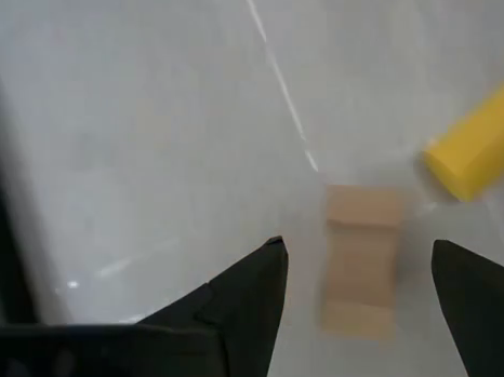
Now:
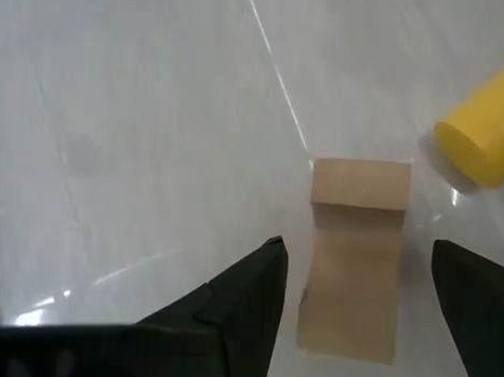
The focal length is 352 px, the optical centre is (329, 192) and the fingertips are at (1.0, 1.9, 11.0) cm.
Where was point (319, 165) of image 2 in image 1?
[330, 189]
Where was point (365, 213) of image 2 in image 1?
[369, 222]
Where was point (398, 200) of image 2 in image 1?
[394, 219]
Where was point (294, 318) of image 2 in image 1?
[307, 306]
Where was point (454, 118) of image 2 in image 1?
[437, 148]
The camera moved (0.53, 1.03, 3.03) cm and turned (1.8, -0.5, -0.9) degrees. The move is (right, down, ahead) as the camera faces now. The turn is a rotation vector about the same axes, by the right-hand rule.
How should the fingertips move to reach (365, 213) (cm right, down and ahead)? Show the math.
In image 1: (369, 222)
Lens distortion: small
Without the rotation = (369, 222) rotated by (-1.8, 0.5, 0.9) degrees = (372, 234)
Shift in y = 234 - 213 = 21 px
Pixels from centre = 234 - 192 = 42 px
Depth = (focal length × move down - pixels from centre × move ahead) / shift = (352 × 1.03 - 42 × 3.03) / 21 = (362.56 - 127.26) / 21 = 235.3 / 21 = 11.2 cm
Right of the camera = (x - centre x) × depth / focal length = (365 - 329) × 11.2 / 352 = 1.1 cm
Down from the camera = (y - centre y) × depth / focal length = (213 - 192) × 11.2 / 352 = 0.7 cm
Offset = (right, down, depth) - fingertips = (1.1, 0.7, 11.2) - (1.0, 1.9, 11.0) = (0.1, -1.2, 0.2) cm
Would the fingertips close on that exact spot? maybe
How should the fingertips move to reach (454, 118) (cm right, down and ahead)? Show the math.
In image 1: (437, 148)
Lens distortion: small
Without the rotation = (437, 148) rotated by (-1.8, 0.5, 0.9) degrees = (441, 161)
Shift in y = 161 - 118 = 43 px
Pixels from centre = 161 - 192 = -31 px
Depth = (focal length × move down - pixels from centre × move ahead) / shift = (352 × 1.03 - (-31) × 3.03) / 43 = (362.56 - (-93.93)) / 43 = 456.49 / 43 = 10.6 cm
Right of the camera = (x - centre x) × depth / focal length = (454 - 329) × 10.6 / 352 = 3.8 cm
Down from the camera = (y - centre y) × depth / focal length = (118 - 192) × 10.6 / 352 = -2.2 cm
Offset = (right, down, depth) - fingertips = (3.8, -2.2, 10.6) - (1.0, 1.9, 11.0) = (2.8, -4.1, -0.4) cm
Would the fingertips close on that exact spot? no
